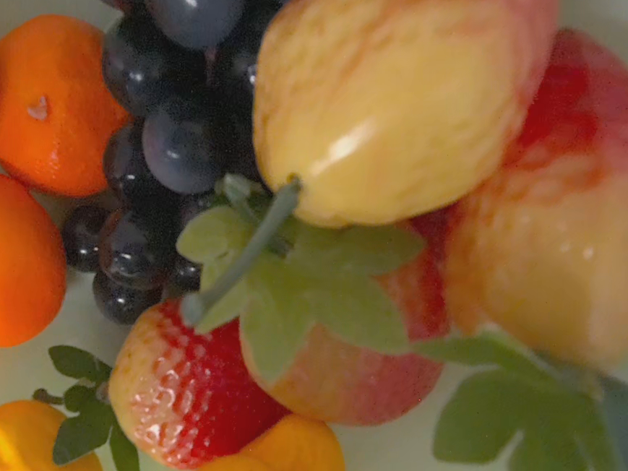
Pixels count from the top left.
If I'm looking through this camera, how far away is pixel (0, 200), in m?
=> 0.096 meters.
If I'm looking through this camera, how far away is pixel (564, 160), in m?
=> 0.078 meters.
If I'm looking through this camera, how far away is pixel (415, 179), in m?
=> 0.070 meters.
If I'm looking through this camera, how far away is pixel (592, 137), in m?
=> 0.078 meters.
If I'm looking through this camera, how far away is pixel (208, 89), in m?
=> 0.085 meters.
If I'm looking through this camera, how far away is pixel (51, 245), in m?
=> 0.105 meters.
